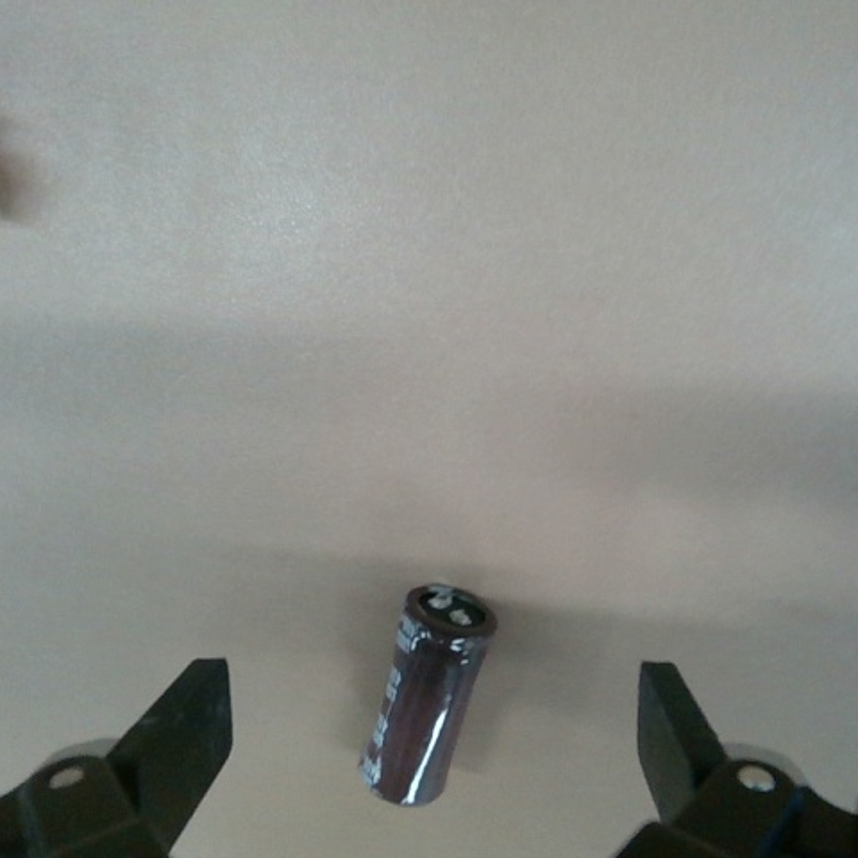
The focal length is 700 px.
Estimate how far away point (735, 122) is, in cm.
19.3
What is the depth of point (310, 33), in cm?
20.1
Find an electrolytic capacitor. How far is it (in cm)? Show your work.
Location: (424, 696)
Edge pixels: (389, 801), (458, 589)
Apparent size = √((458 - 389)² + (801 - 589)²) = 223 px
Actual size ≈ 6.6 cm
Depth = focal length · actual size / apparent size = 700 · 6.6 / 223 = 20.7 cm
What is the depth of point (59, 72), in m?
0.211
